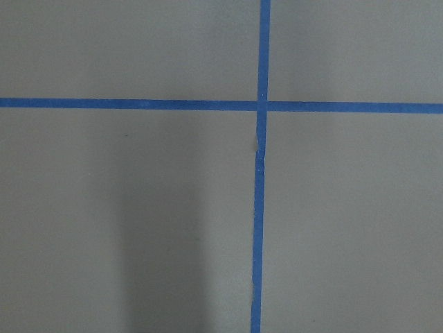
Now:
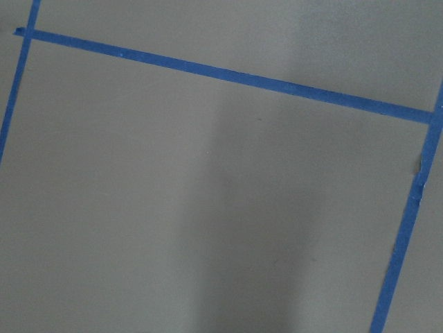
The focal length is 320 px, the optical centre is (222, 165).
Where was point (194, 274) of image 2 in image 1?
[105, 279]
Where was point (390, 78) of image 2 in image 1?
[220, 80]
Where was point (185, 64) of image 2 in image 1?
[49, 101]
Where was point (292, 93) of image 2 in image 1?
[147, 108]
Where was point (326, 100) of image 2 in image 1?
[176, 108]
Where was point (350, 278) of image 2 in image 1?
[228, 245]
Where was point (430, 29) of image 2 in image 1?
[240, 35]
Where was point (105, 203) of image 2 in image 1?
[9, 241]
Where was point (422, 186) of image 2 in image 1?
[262, 159]
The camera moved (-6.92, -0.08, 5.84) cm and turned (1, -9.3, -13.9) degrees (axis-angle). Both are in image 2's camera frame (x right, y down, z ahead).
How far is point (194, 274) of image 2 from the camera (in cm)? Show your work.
Match in image 1: (105, 279)
Lens distortion: small
Without the rotation = (105, 279) rotated by (-1, 9.3, 13.9) degrees = (137, 255)
Disparity in x = 137 - 194 = -57 px
Pixels from centre = 137 - 222 = -85 px
Depth = (focal length · move right - pixels from centre · move ahead) / disparity = (320 · (-6.92) - (-85) · 5.84) / (-57) = (-2214.4 - (-496.4)) / (-57) = -1718 / (-57) = 30.1 cm
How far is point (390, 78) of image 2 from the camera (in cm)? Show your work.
Match in image 1: (220, 80)
Lens distortion: small
Without the rotation = (220, 80) rotated by (-1, 9.3, 13.9) degrees = (292, 93)
Disparity in x = 292 - 390 = -98 px
Pixels from centre = 292 - 222 = 70 px
Depth = (focal length · move right - pixels from centre · move ahead) / disparity = (320 · (-6.92) - 70 · 5.84) / (-98) = (-2214.4 - 408.8) / (-98) = -2623.2 / (-98) = 26.8 cm
